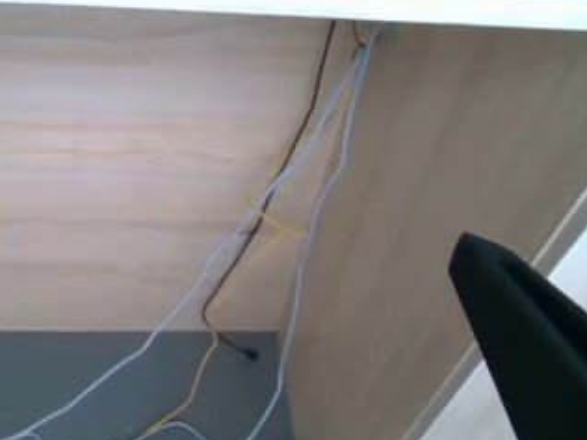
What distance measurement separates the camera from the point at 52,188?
1.045 metres

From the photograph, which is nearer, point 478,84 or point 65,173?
point 478,84

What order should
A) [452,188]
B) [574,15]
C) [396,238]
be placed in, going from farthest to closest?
[396,238] > [452,188] > [574,15]

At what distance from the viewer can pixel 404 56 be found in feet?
2.786

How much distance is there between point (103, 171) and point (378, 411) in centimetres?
58.1

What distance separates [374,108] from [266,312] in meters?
0.580

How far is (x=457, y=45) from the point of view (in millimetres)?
739

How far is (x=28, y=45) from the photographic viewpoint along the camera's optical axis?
0.870 m

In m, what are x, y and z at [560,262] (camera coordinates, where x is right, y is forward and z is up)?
(0.205, 0.539, -0.036)

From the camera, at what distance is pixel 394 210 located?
33.79 inches

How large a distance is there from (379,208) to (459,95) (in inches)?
8.57

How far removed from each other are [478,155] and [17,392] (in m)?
0.979

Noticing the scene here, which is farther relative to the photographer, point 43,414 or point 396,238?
point 43,414

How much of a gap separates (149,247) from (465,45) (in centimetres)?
67.9

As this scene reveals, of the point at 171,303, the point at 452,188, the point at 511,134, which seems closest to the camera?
the point at 511,134

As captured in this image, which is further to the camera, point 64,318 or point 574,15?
point 64,318

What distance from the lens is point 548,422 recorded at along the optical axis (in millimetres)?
105

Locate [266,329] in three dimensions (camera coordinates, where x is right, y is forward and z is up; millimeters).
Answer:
(-61, 1396, -246)

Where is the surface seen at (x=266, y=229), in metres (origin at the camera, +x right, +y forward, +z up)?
(-0.053, 1.184, -0.019)

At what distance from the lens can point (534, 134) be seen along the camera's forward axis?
2.000 ft

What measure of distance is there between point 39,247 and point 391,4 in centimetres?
97.3

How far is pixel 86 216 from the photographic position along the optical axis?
1098 millimetres

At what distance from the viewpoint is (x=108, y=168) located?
103.5 centimetres
